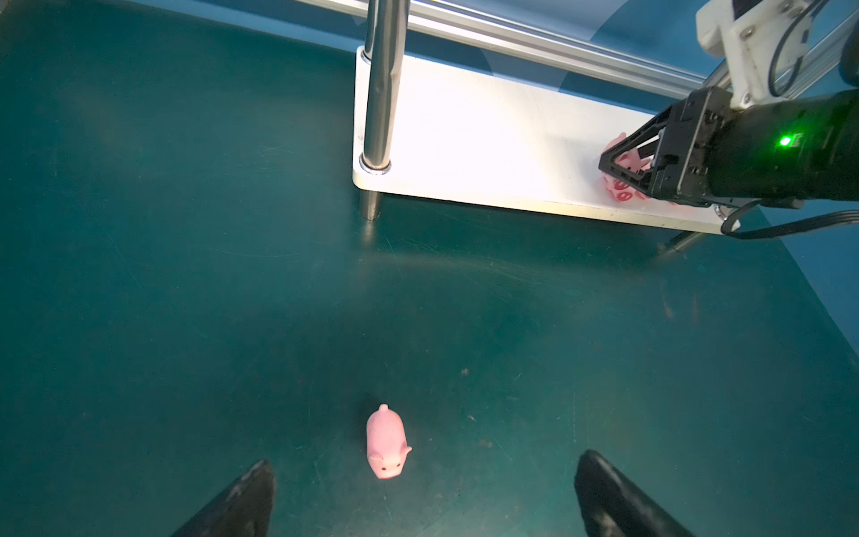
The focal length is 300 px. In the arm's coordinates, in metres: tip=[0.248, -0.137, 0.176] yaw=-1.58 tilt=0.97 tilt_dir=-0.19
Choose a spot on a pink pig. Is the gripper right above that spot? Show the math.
Pink pig: pixel (389, 448)
Going straight down, the gripper lands at: (368, 465)
Gap right in the picture ≈ 0.013 m
Gap up in the picture ≈ 0.009 m
Picture right, in the arm's axes = (cos(yaw), sin(yaw)) = (cos(-1.58), sin(-1.58)) = (-0.009, -1.000)
Picture up, in the arm's axes = (-sin(yaw), cos(yaw)) = (1.000, -0.009)
Move = gap right × picture right + gap up × picture up = 0.013 × (-0.009, -1.000) + 0.009 × (1.000, -0.009) = (0.009, -0.013) m
Target = tip + move = (0.248, -0.137) + (0.009, -0.013) = (0.257, -0.150) m
Distance to move = √(0.009² + (-0.013)²) = 0.016 m
Lined up (within 0.02 m)? 0.016 < 0.02, so yes
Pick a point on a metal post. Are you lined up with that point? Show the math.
Metal post: pixel (377, 150)
Going straight down, the gripper lands at: (368, 465)
Gap right in the picture ≈ -0.017 m (measured in the arm's xy plane; from this camera angle, the point appears right of the landing spot)
Gap up in the picture ≈ 0.222 m
Picture right, in the arm's axes = (cos(yaw), sin(yaw)) = (cos(-1.58), sin(-1.58)) = (-0.009, -1.000)
Picture up, in the arm's axes = (-sin(yaw), cos(yaw)) = (1.000, -0.009)
Move = gap right × picture right + gap up × picture up = -0.017 × (-0.009, -1.000) + 0.222 × (1.000, -0.009) = (0.222, 0.015) m
Target = tip + move = (0.248, -0.137) + (0.222, 0.015) = (0.470, -0.122) m
Distance to move = √(0.222² + 0.015²) = 0.223 m
Lined up (within 0.02 m)? 0.223 ≥ 0.02, so no
